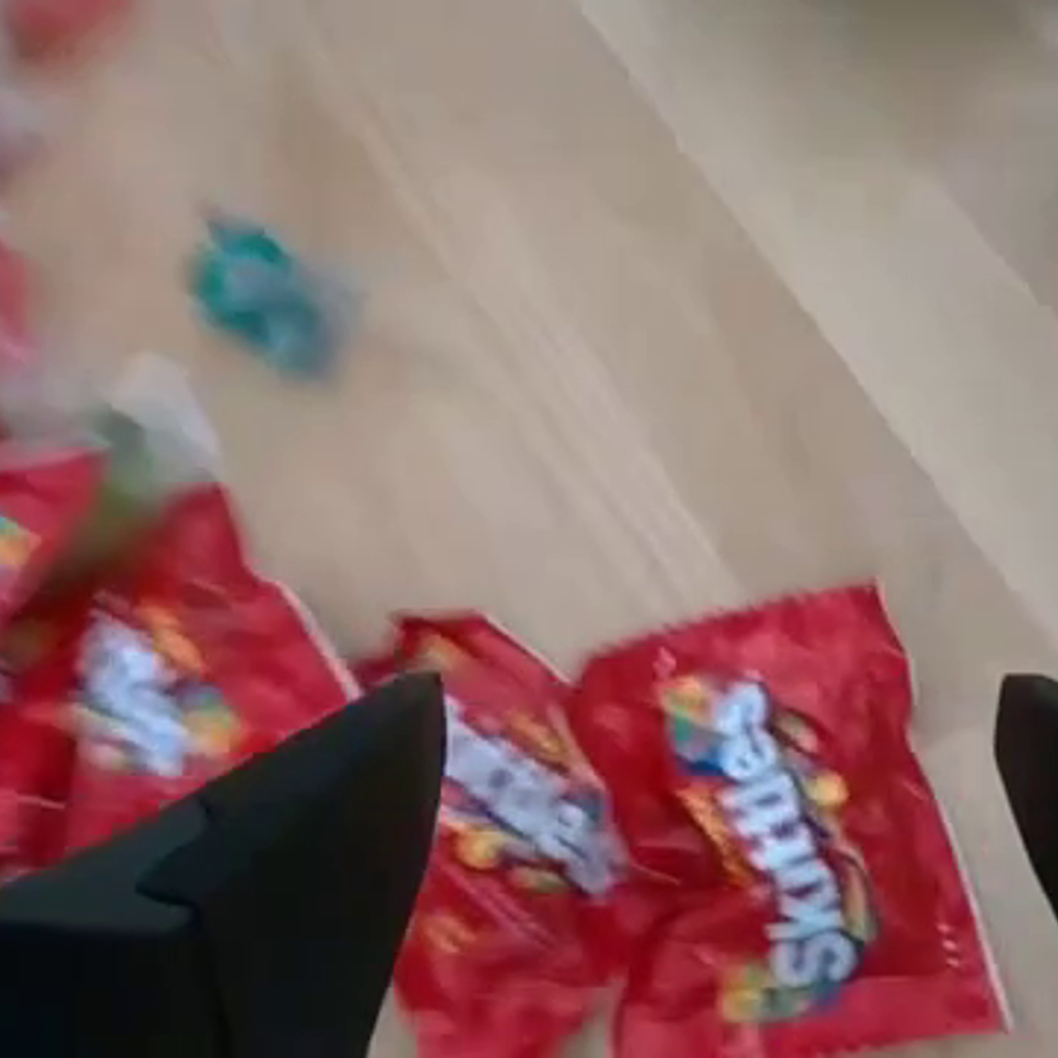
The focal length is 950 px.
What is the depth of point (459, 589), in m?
0.208
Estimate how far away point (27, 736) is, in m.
0.182
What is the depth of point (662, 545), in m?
0.206
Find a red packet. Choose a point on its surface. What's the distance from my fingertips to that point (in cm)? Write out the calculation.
Where the fingertips would meet: at (724, 699), depth ≈ 10.9 cm
Red packet: at (815, 956), depth ≈ 16.6 cm
Ahead = object depth − fingertip depth = 16.6 − 10.9 = 5.7 cm
Right of the fingertips ≈ 2.1 cm
Down from the fingertips ≈ 5.5 cm
Straight-line distance = √(ahead² + right² + down²) = √(5.7² + 2.1² + 5.5²) = 8.2 cm
